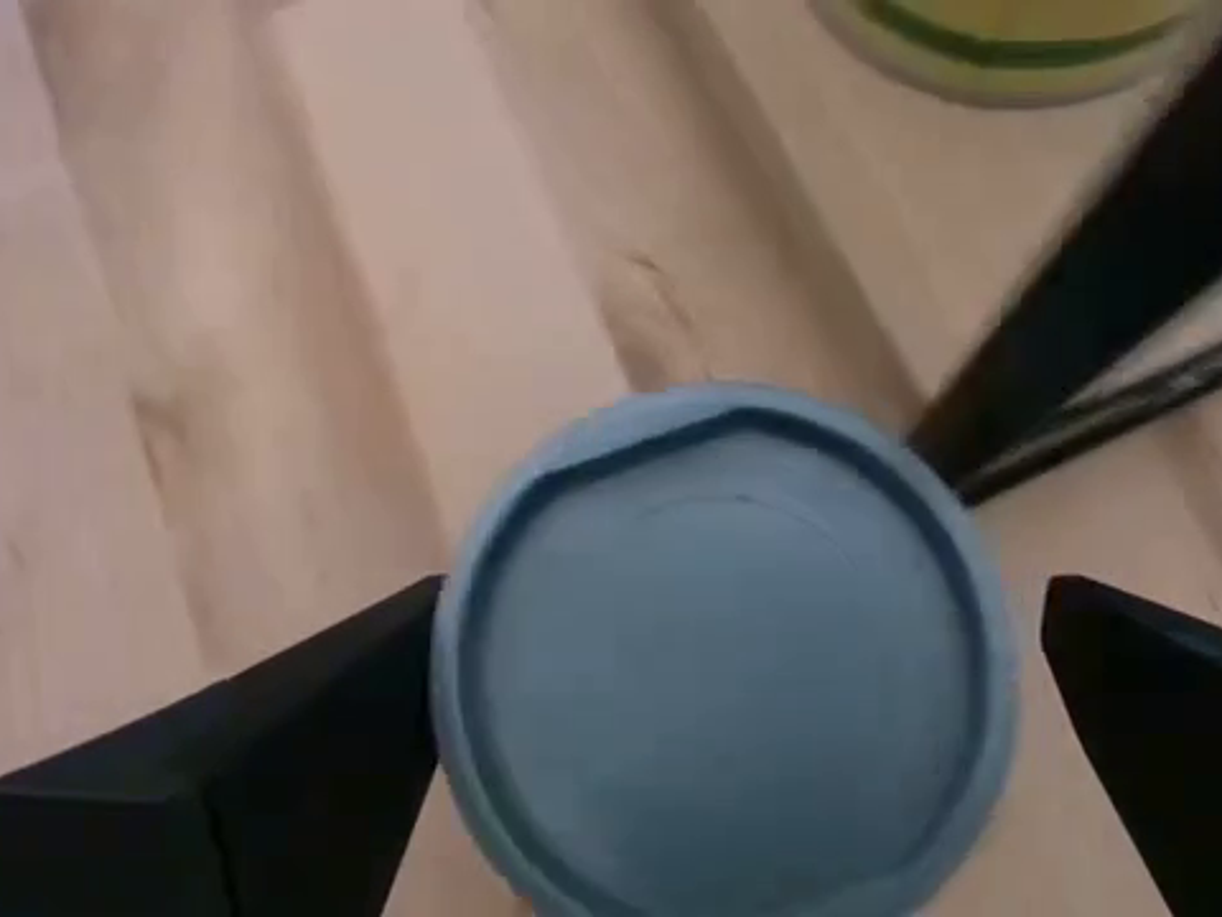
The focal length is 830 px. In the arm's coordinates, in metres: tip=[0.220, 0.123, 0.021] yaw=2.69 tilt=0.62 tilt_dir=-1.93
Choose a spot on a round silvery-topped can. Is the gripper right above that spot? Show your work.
Round silvery-topped can: pixel (726, 699)
Spot straight below the gripper: (771, 604)
Gap right in the picture: about -0.006 m
Gap up in the picture: about -0.012 m
Picture right, in the arm's axes = (cos(yaw), sin(yaw)) = (cos(2.69), sin(2.69)) = (-0.900, 0.436)
Picture up, in the arm's axes = (-sin(yaw), cos(yaw)) = (-0.436, -0.900)
Move = gap right * picture right + gap up * picture up = -0.006 * (-0.900, 0.436) + (-0.012) * (-0.436, -0.900) = (0.011, 0.008) m
Goal = tip + move = (0.220, 0.123) + (0.011, 0.008) = (0.231, 0.131) m
Length of the move = sqrt(0.011^2 + 0.008^2) = 0.014 m
Lined up (within 0.02 m)? 0.014 < 0.02, so yes
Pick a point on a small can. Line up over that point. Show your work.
Small can: pixel (991, 52)
Spot straight below the gripper: (771, 604)
Gap right in the picture: about 0.045 m
Gap up in the picture: about 0.109 m
Picture right, in the arm's axes = (cos(yaw), sin(yaw)) = (cos(2.69), sin(2.69)) = (-0.900, 0.436)
Picture up, in the arm's axes = (-sin(yaw), cos(yaw)) = (-0.436, -0.900)
Move = gap right * picture right + gap up * picture up = 0.045 * (-0.900, 0.436) + 0.109 * (-0.436, -0.900) = (-0.088, -0.078) m
Goal = tip + move = (0.220, 0.123) + (-0.088, -0.078) = (0.132, 0.045) m
Length of the move = sqrt((-0.088)^2 + (-0.078)^2) = 0.118 m
Lined up to begin with (within 0.02 m)? 0.118 >= 0.02, so no
